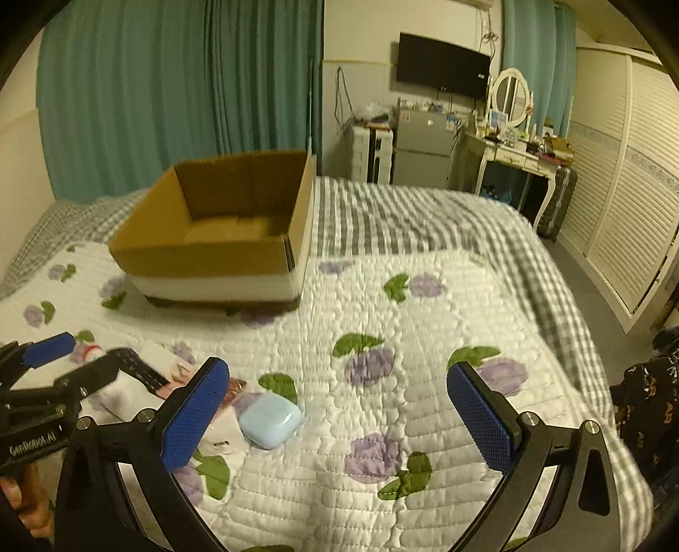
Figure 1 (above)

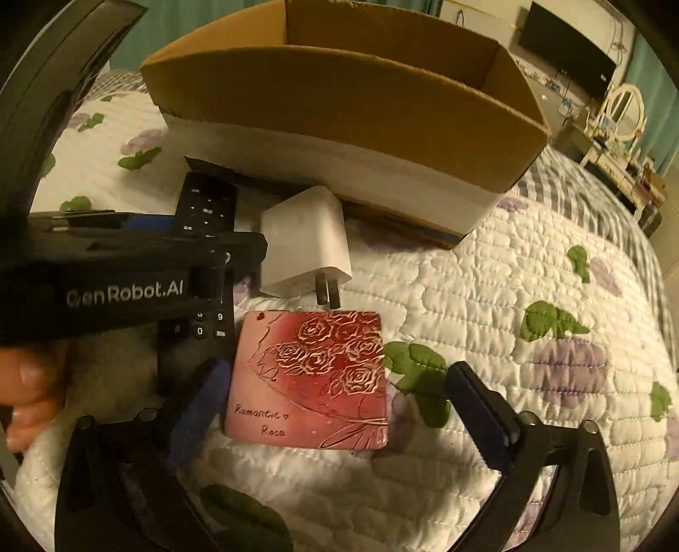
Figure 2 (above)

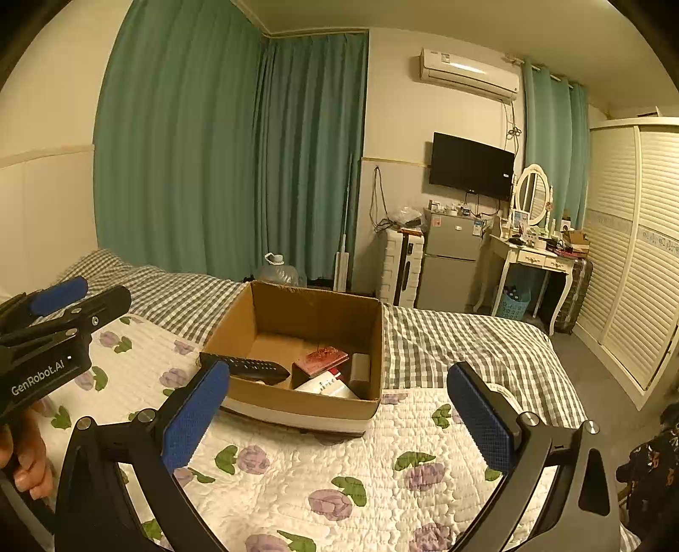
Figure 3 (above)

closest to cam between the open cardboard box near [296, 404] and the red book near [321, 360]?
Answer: Closer: the open cardboard box
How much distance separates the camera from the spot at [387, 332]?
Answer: 491 mm or so.
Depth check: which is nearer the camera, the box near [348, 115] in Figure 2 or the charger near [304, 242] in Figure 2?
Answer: The box is nearer the lens.
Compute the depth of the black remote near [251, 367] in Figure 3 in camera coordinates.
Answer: Its depth is about 309 mm.
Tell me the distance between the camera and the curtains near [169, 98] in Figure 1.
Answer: Approximately 1075 mm.
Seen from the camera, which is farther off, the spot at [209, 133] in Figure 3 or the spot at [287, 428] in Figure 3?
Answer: Farther: the spot at [209, 133] in Figure 3
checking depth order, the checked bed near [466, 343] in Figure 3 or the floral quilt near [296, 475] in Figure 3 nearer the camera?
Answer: The floral quilt is nearer.
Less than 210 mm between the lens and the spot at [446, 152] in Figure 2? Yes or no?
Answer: yes
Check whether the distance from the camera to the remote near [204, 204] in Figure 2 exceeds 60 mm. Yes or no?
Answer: yes
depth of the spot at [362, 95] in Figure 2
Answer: Maybe 79 mm.
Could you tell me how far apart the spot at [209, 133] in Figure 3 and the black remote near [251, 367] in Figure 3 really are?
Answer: Close to 1649 mm.
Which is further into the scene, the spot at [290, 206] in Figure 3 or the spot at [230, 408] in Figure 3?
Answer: The spot at [290, 206] in Figure 3 is more distant.
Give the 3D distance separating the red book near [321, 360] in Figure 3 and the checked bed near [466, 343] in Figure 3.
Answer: They're about 289 mm apart.
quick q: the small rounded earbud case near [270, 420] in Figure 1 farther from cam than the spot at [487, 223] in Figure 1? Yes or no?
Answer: no
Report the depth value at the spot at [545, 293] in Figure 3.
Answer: I'd estimate 1880 mm.
